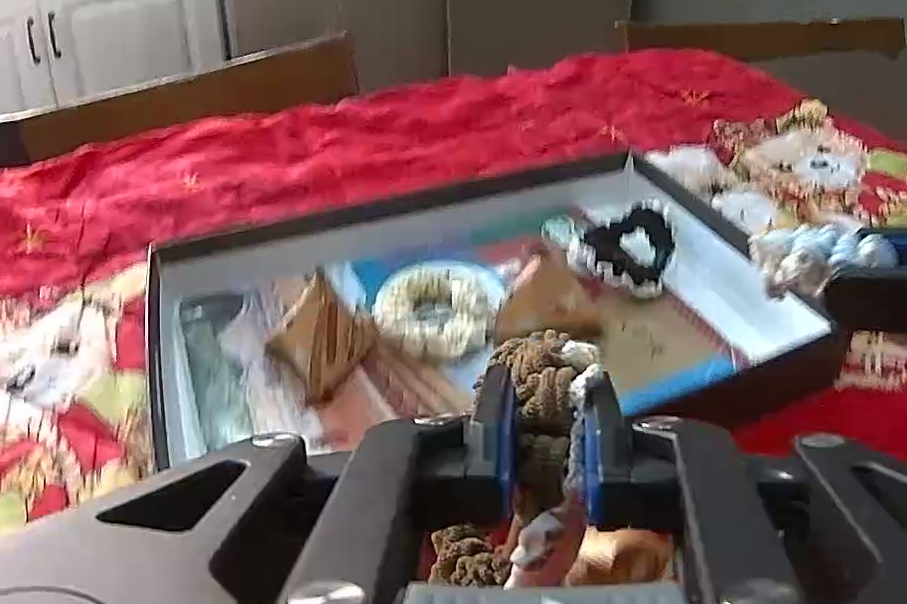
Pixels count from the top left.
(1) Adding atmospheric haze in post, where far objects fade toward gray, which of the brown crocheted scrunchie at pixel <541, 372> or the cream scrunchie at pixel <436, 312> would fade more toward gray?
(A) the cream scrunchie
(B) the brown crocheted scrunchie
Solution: A
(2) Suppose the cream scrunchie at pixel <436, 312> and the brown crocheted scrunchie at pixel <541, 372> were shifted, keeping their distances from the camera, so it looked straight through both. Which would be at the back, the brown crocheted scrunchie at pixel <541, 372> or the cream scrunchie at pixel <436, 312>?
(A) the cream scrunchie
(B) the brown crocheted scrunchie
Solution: A
